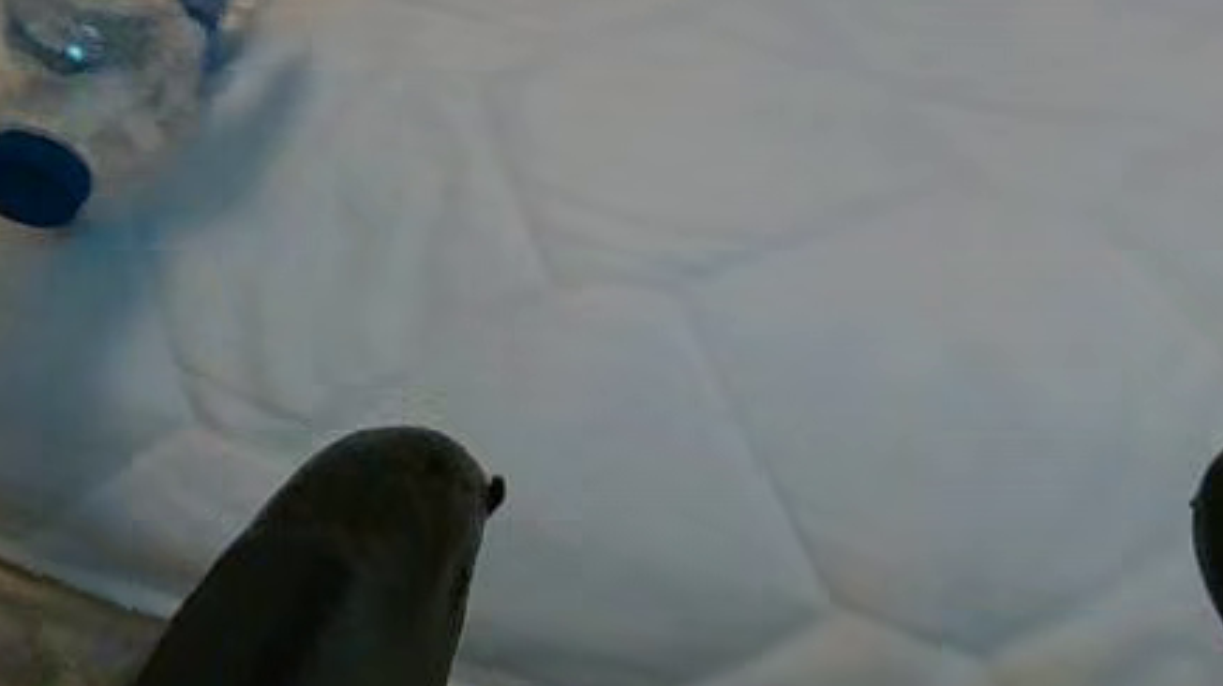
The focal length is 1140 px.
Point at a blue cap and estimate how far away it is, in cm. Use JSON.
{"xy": [29, 172], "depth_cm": 32.2}
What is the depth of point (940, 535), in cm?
25.4
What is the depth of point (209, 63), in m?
0.377
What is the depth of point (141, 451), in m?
0.322
